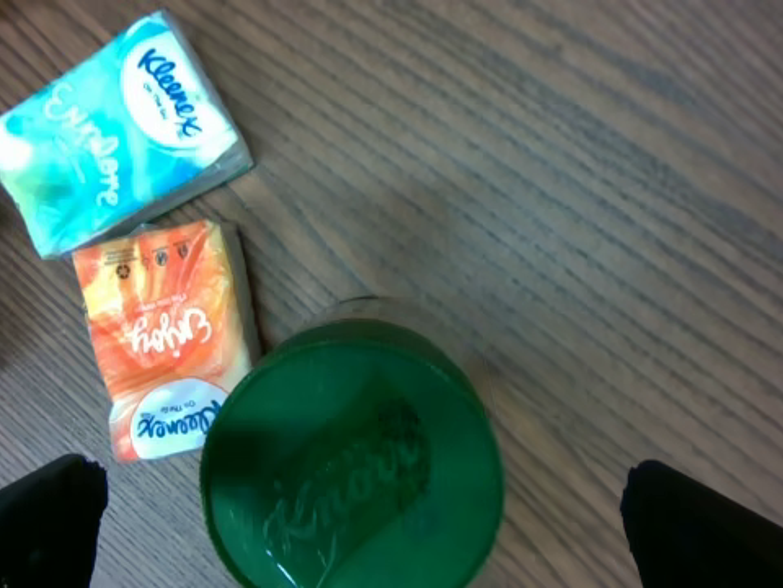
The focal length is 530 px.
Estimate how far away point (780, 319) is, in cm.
18.9
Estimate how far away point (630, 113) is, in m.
0.187
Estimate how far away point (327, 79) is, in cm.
19.1
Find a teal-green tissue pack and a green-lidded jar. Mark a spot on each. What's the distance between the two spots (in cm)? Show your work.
Teal-green tissue pack: pixel (119, 141), depth: about 16.8 cm
Green-lidded jar: pixel (354, 484), depth: about 11.4 cm
Difference across the image: about 11.8 cm
Depth difference = 16.8 - 11.4 = 5.4 cm
Straight-line distance = sqrt(difference across the image^2 + depth difference^2) = sqrt(11.8^2 + 5.4^2) = 13.0 cm
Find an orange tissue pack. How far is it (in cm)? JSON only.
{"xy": [162, 278], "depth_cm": 17.3}
